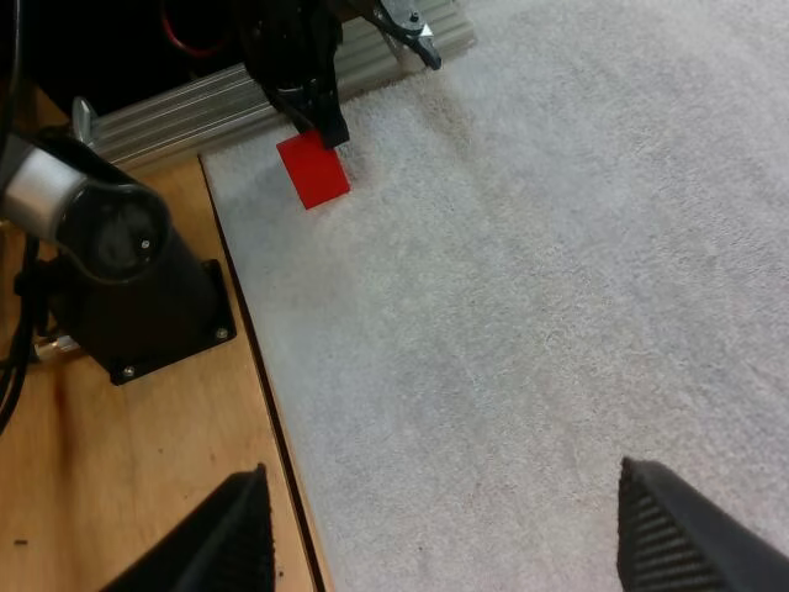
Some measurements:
Would a ruler show the red cube as wider than 2 cm?
Yep.
depth from camera for the red cube
56.5 cm.
How long is the red cube?
5.6 cm.
